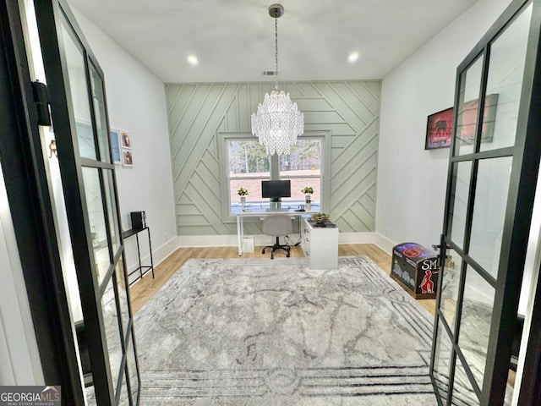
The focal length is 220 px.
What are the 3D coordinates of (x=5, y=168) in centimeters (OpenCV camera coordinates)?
(-69, -9, 56)

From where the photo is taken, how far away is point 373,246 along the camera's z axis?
4.21 m

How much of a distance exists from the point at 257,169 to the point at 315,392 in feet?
11.4

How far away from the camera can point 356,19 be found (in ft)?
7.73

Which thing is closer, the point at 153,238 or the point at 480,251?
the point at 480,251

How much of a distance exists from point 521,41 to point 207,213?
4.23 metres

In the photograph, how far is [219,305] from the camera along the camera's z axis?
2.41 m

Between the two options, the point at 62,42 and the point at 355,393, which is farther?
the point at 355,393

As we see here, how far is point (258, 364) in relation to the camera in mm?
1659

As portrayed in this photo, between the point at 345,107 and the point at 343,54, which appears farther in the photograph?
the point at 345,107

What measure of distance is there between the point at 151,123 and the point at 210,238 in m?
2.29

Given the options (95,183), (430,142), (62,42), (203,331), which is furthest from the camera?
(430,142)

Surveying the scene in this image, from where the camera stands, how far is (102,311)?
86 centimetres

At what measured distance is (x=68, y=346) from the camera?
678 mm

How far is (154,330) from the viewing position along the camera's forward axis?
2.05 m

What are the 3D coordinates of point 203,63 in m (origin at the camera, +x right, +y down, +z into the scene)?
(-0.99, -2.07, 3.21)

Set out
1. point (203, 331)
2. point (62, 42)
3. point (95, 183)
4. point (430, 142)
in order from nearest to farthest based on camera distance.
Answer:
point (62, 42)
point (95, 183)
point (203, 331)
point (430, 142)

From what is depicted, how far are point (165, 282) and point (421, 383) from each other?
9.48ft

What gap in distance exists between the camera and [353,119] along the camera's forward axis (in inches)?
162

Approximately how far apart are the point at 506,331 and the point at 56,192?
177 centimetres

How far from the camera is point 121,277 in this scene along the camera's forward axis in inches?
51.4

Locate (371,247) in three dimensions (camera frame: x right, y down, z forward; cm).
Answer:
(194, 85, 416)

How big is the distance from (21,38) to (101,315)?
2.92 feet
